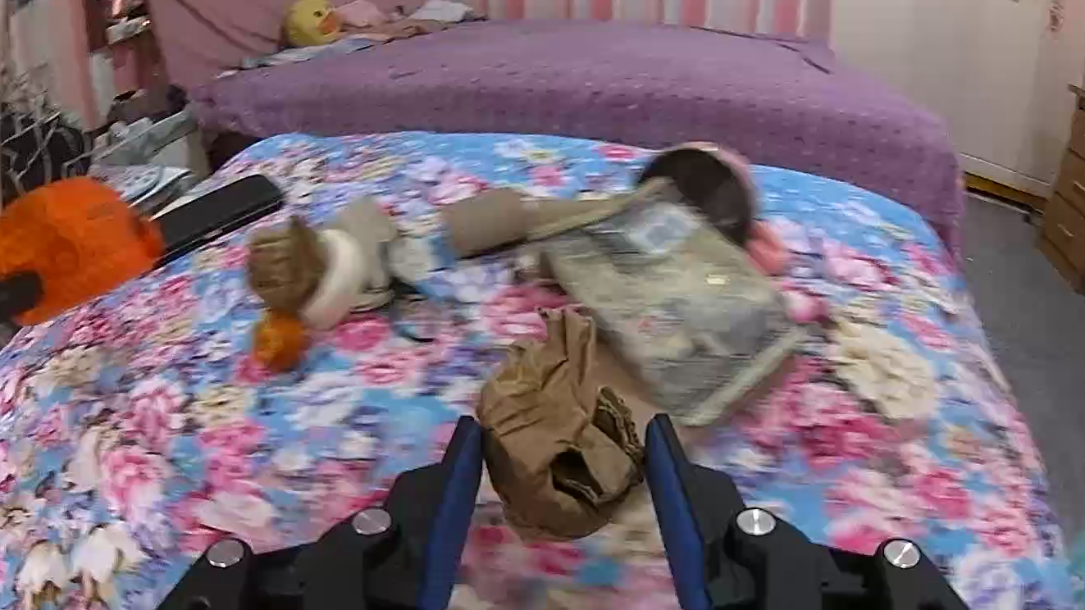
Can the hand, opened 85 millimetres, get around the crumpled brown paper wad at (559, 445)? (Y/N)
Y
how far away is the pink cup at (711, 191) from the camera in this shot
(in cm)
roughly 27.8 centimetres
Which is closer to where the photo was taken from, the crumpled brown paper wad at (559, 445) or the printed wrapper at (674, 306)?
the crumpled brown paper wad
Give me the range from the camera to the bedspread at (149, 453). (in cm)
roughly 16.8 centimetres
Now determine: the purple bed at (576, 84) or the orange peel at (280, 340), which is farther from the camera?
the purple bed
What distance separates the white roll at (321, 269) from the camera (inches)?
roughly 9.7 inches
